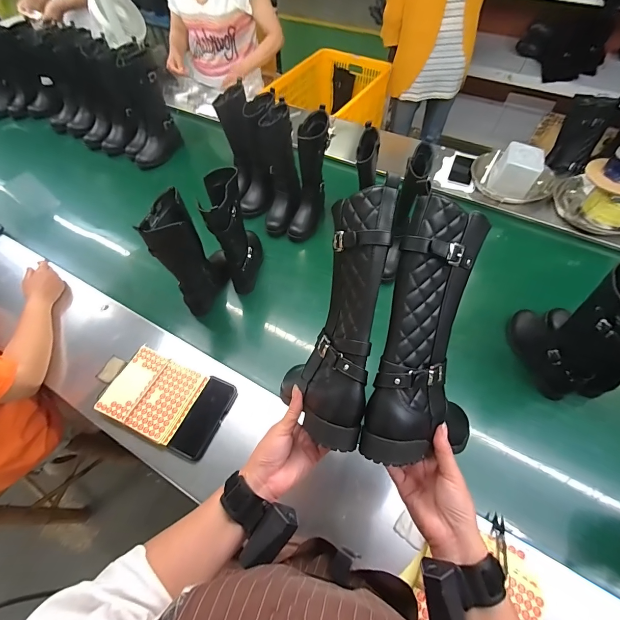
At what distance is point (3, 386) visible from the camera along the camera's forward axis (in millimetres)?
648

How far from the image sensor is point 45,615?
0.979 feet

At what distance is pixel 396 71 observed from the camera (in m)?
1.593

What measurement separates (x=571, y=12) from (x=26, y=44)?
8.023 feet

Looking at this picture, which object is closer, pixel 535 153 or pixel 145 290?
pixel 535 153

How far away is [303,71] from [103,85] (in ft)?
3.218

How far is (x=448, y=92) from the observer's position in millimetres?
1558

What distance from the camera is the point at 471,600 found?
32.4 centimetres

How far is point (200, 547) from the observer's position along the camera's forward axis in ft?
1.162

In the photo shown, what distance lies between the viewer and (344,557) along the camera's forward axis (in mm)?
446

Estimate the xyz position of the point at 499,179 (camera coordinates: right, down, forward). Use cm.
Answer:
(57.6, -39.7, 99.4)

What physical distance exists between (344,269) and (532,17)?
2.366 metres

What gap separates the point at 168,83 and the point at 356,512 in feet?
6.515

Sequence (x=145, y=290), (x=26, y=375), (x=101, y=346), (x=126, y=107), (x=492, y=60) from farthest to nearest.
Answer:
(x=145, y=290) → (x=492, y=60) → (x=101, y=346) → (x=126, y=107) → (x=26, y=375)

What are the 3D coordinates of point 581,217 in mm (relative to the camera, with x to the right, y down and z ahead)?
(834, -286, 1007)

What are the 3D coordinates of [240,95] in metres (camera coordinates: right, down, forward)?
(-0.199, -0.615, 0.933)

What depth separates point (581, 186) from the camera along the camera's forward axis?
3.377ft

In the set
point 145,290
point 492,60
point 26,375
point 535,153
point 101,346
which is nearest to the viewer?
point 26,375

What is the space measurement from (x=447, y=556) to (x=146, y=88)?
1429 millimetres

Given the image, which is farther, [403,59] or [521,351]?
[403,59]

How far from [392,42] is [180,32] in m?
0.951

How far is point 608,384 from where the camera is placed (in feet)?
2.180

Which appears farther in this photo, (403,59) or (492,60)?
(492,60)
